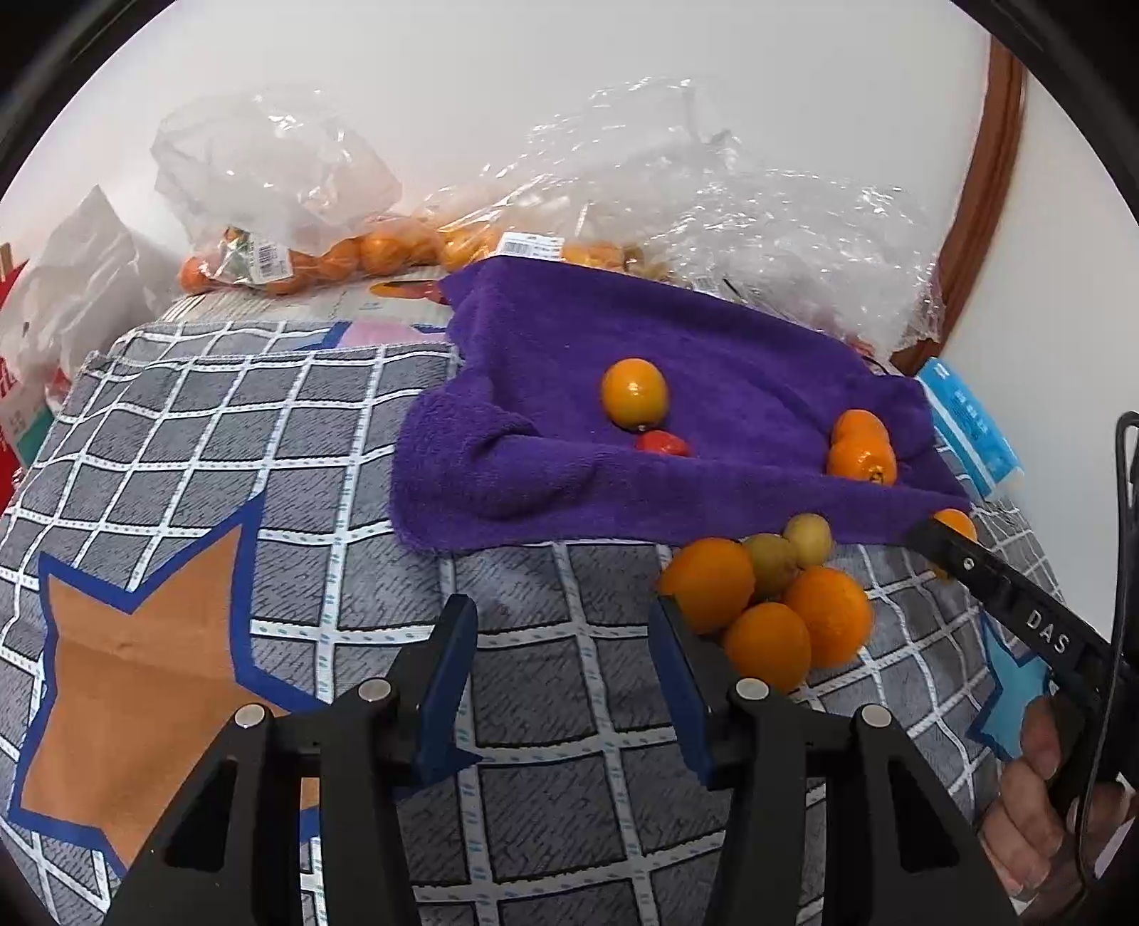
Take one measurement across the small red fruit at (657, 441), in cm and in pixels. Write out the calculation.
True span ≈ 2.2 cm
Edge pixels: (637, 438), (689, 446)
Span in the image = √((689 − 637)² + (446 − 438)²) = 53 px
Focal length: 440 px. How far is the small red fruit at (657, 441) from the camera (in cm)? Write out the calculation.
Distance from the camera = focal length × true span / span in the image = 440 × 2.2 / 53 = 18.3 cm
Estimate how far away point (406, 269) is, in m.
0.322
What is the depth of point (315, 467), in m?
0.159
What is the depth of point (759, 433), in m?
0.241
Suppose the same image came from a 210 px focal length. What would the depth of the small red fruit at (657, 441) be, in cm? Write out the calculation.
Distance from the camera = focal length × true span / span in the image = 210 × 2.2 / 53 = 8.7 cm
